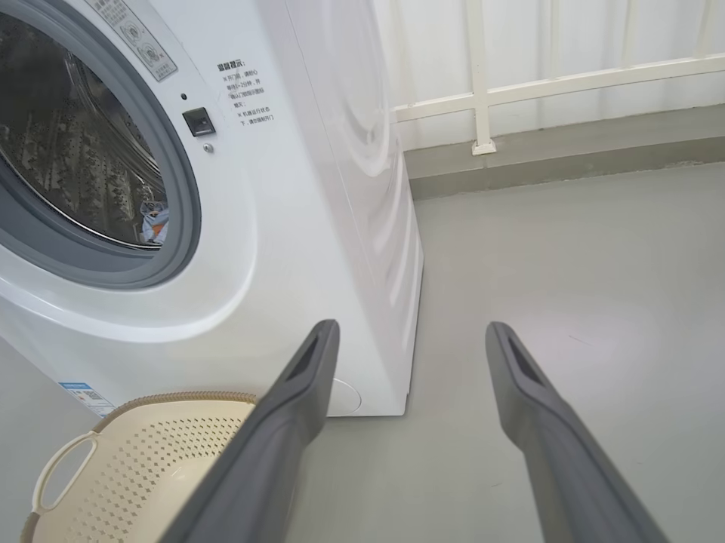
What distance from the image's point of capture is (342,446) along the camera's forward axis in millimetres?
544

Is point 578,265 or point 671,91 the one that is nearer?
point 578,265

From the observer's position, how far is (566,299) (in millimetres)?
646

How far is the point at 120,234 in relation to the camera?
1.829 feet

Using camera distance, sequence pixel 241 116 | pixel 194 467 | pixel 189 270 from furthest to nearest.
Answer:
pixel 194 467 → pixel 189 270 → pixel 241 116

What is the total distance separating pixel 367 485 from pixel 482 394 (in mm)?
207

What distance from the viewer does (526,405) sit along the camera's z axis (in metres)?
0.071

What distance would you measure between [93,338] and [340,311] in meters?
0.364

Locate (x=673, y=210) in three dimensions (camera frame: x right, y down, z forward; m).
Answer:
(0.708, -0.141, 0.763)

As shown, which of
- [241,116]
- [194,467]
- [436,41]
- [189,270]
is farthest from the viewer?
[436,41]

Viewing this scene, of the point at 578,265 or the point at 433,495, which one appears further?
the point at 578,265

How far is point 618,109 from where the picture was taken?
1.052m

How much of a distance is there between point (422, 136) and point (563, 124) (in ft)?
1.487

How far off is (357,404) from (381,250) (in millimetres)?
222

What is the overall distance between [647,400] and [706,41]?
1.007 metres

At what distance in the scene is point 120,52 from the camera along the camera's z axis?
307 millimetres

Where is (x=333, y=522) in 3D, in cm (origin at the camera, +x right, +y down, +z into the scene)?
(-3.6, 31.6, 46.4)

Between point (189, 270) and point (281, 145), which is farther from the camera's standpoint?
point (189, 270)

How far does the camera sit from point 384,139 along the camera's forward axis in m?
0.556

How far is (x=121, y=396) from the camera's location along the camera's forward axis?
2.080 ft

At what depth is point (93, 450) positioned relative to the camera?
1.708 ft

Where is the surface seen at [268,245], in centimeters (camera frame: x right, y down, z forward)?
(-9.2, -2.5, 37.8)

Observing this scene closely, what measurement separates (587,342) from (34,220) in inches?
31.31
